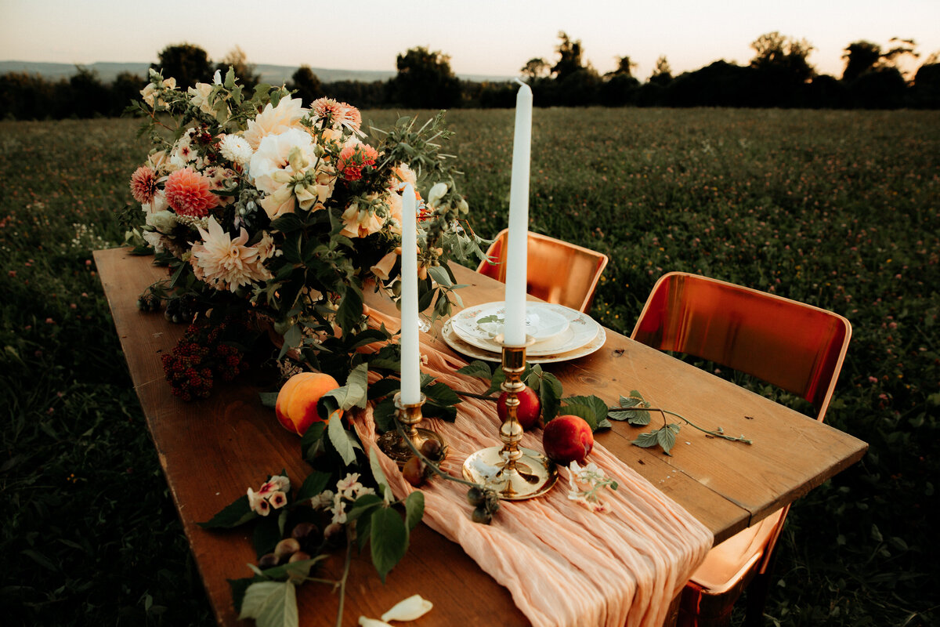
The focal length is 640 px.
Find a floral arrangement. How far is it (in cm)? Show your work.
Location: (288, 212)
Edge pixels: (131, 178), (480, 251)
Size in pixels = √((480 − 131)² + (251 − 178)²) = 357 px
Actual size ≈ 51.6 cm
Distance = focal length × actual size / size in pixels = 640 × 51.6 / 357 = 92.5 cm
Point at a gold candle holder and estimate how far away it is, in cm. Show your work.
Location: (512, 457)
Edge pixels: (501, 335), (512, 500)
Size in pixels = √((512 − 501)² + (500 − 335)²) = 165 px
Actual size ≈ 19.6 cm
Distance = focal length × actual size / size in pixels = 640 × 19.6 / 165 = 76.0 cm
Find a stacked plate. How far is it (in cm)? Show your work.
Location: (539, 324)
Edge pixels: (442, 329), (605, 335)
Size in pixels = √((605 − 442)² + (335 − 329)²) = 163 px
Actual size ≈ 28.2 cm
Distance = focal length × actual size / size in pixels = 640 × 28.2 / 163 = 110.7 cm
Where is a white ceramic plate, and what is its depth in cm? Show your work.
Location: (495, 356)
Edge pixels: (445, 341), (602, 345)
Size in pixels = √((602 − 445)² + (345 − 341)²) = 157 px
Actual size ≈ 26.7 cm
Distance = focal length × actual size / size in pixels = 640 × 26.7 / 157 = 108.8 cm
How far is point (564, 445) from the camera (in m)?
0.753
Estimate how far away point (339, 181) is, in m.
0.904
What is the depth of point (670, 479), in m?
0.783
